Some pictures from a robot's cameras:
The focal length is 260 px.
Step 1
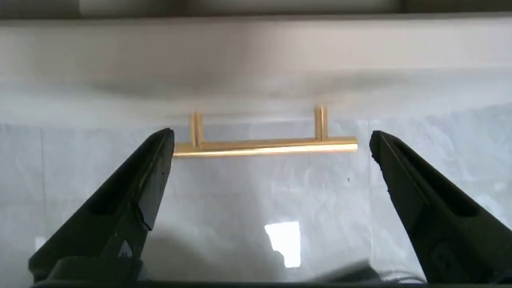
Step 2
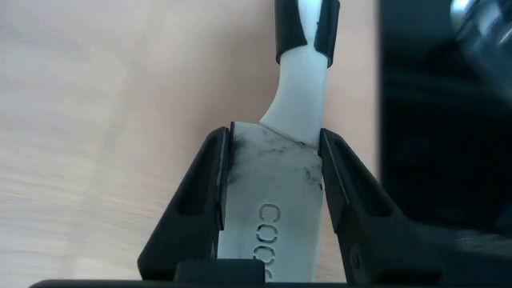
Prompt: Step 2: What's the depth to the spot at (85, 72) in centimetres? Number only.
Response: 20.0

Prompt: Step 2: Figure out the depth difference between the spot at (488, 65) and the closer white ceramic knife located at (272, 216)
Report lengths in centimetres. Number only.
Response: 8.5

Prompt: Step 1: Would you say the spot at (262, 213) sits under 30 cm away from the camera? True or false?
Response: False.

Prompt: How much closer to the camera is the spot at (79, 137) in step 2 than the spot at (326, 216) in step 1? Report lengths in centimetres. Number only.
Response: 43.2

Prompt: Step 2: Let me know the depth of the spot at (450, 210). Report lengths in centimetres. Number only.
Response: 16.6

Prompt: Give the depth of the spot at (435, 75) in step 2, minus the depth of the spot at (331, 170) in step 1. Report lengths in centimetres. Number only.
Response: -41.2

